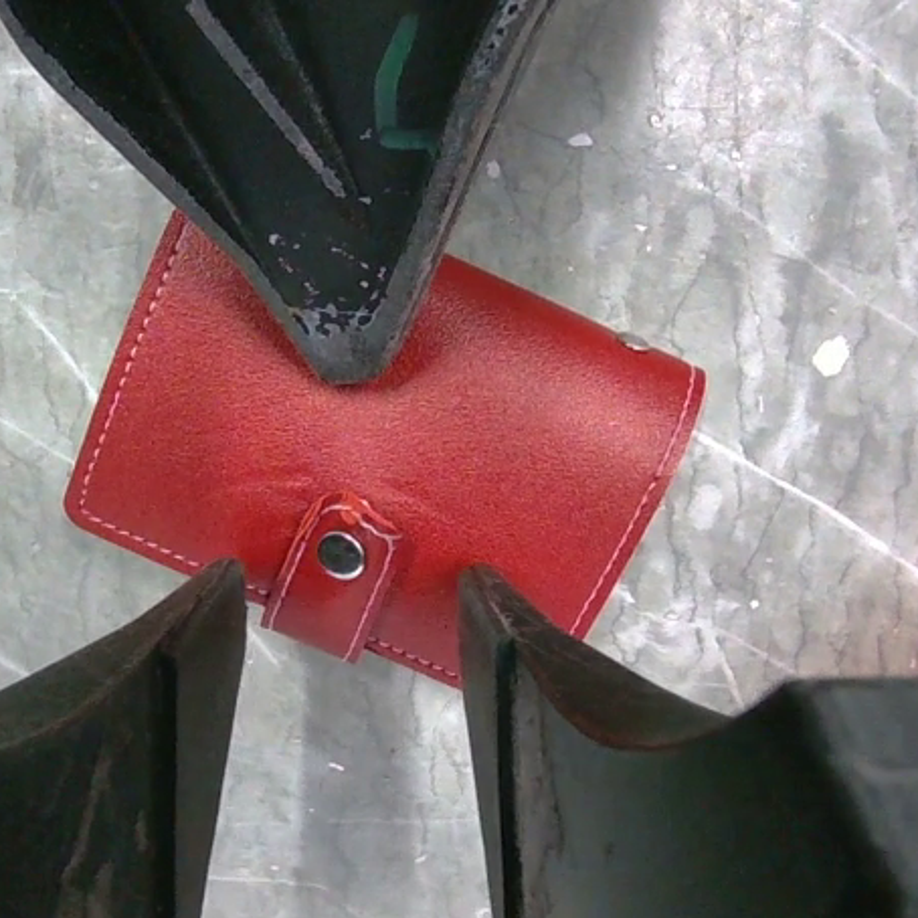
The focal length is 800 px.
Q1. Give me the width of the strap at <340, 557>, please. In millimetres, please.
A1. 20 millimetres

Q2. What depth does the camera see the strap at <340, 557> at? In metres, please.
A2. 0.153 metres

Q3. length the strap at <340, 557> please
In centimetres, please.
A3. 3.0 centimetres

